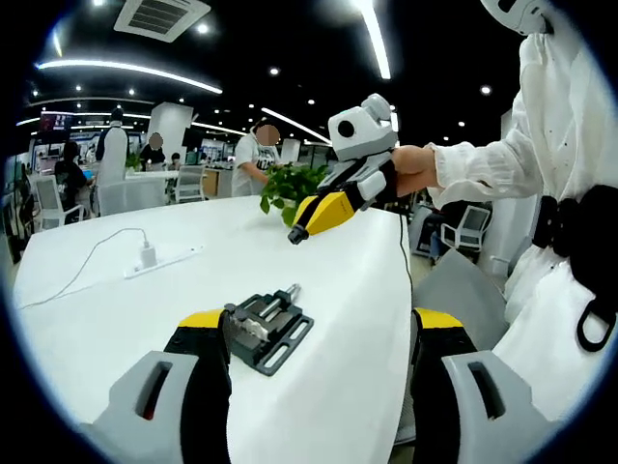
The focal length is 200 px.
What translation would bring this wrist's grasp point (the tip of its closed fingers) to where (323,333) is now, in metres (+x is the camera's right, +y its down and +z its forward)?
(0.009, 0.133, 0.213)

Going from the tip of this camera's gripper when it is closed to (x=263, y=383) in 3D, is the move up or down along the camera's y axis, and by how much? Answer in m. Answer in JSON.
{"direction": "down", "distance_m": 0.154}

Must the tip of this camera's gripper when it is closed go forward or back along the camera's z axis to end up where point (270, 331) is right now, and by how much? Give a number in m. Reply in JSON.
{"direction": "forward", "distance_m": 0.145}

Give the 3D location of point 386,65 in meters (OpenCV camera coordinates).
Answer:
(0.874, -1.974, 1.825)

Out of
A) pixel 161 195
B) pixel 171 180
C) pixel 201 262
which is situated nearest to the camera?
pixel 201 262

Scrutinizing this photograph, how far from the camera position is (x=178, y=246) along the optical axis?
1.729 ft

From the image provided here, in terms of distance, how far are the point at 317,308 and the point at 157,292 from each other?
34.4 cm

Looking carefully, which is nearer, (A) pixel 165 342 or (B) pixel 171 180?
(A) pixel 165 342

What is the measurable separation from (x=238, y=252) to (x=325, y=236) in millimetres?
406

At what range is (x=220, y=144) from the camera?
18.426 ft

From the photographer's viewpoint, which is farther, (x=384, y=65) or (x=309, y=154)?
(x=309, y=154)

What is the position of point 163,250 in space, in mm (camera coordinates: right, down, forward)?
(-449, 75, 476)

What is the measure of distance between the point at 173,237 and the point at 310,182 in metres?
0.579

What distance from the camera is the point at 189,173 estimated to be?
268.0 centimetres

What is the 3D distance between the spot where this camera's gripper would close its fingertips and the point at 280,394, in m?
0.186

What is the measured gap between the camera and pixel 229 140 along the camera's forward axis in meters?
5.723

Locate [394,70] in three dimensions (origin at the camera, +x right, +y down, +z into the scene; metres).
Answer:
(1.213, -2.398, 2.297)

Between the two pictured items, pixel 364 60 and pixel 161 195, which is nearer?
pixel 161 195

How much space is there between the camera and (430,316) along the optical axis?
87mm

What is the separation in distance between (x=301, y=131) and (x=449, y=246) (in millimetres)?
5231

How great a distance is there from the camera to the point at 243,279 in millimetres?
448

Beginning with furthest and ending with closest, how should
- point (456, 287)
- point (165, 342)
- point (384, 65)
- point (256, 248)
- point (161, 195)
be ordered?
point (384, 65)
point (161, 195)
point (256, 248)
point (456, 287)
point (165, 342)

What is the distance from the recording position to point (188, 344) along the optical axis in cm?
6.4

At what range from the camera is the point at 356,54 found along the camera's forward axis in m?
2.174

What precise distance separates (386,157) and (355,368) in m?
0.302

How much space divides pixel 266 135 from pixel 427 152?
1.700 meters

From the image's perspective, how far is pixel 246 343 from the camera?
22.7cm
